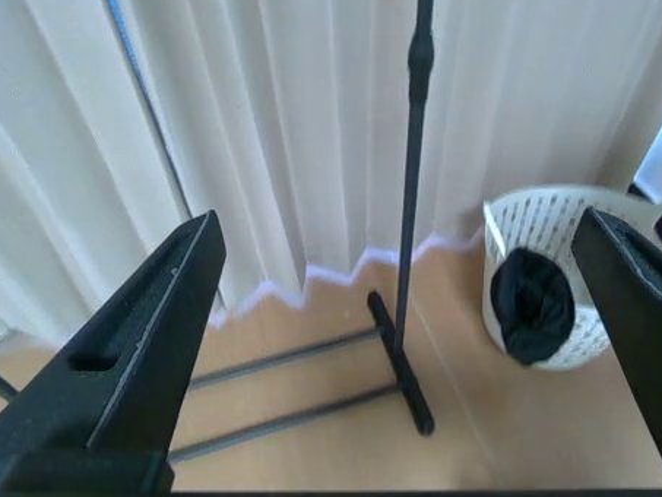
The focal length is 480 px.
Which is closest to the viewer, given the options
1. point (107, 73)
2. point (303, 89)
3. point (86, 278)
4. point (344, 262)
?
point (107, 73)

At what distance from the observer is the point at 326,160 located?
1.054m

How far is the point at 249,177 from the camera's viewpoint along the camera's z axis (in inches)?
40.22

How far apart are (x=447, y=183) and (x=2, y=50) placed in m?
0.948

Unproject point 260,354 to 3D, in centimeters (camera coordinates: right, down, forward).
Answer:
(-17.5, 27.0, 124.8)

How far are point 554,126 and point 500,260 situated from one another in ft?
1.448

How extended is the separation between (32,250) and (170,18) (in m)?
0.628

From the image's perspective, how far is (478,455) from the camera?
1036 millimetres

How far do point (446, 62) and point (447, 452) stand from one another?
835 mm

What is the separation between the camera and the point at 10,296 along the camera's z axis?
1.134m

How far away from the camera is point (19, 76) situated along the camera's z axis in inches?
31.16

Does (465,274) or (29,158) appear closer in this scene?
(29,158)

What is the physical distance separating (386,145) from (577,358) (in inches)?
26.63

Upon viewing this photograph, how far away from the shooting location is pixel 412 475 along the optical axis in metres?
1.020

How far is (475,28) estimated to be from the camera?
912mm

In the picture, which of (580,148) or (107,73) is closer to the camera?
(107,73)

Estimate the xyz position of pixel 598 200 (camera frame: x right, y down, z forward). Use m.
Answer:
(0.668, -0.119, 1.139)

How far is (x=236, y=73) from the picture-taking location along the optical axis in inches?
32.59

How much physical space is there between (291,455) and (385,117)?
779 mm

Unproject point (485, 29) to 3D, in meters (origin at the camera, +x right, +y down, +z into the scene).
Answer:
(0.308, -0.433, 0.918)

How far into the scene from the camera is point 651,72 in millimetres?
1143

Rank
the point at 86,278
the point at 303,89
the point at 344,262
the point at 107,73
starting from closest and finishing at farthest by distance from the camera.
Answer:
the point at 107,73 → the point at 303,89 → the point at 86,278 → the point at 344,262

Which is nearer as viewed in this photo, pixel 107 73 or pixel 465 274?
pixel 107 73
